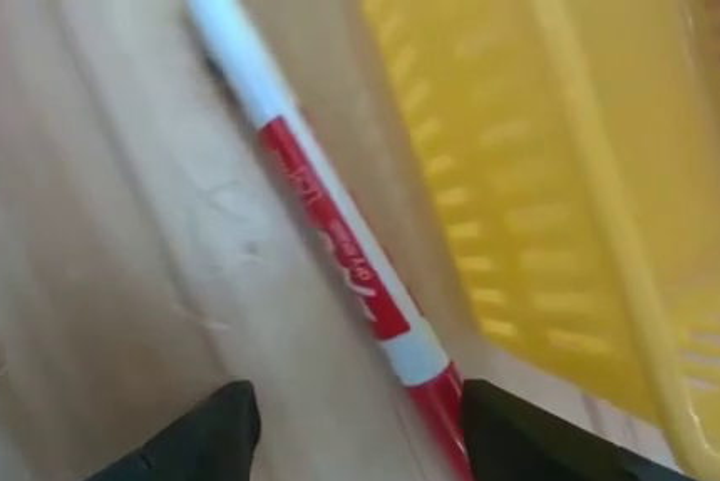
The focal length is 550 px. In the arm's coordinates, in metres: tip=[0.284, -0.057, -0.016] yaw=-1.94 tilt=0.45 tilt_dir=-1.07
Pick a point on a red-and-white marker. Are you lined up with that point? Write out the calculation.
Red-and-white marker: at (345, 268)
Going straight down, the gripper lands at: (350, 393)
Gap right in the picture: about -0.003 m
Gap up in the picture: about 0.025 m
Picture right, in the arm's axes = (cos(yaw), sin(yaw)) = (cos(-1.94), sin(-1.94)) = (-0.361, -0.933)
Picture up, in the arm's axes = (-sin(yaw), cos(yaw)) = (0.933, -0.361)
Move = gap right * picture right + gap up * picture up = -0.003 * (-0.361, -0.933) + 0.025 * (0.933, -0.361) = (0.024, -0.006) m
Goal = tip + move = (0.284, -0.057) + (0.024, -0.006) = (0.308, -0.063) m
Distance to move = sqrt(0.024^2 + (-0.006)^2) = 0.025 m
Lined up (within 0.02 m)? 0.025 >= 0.02, so no
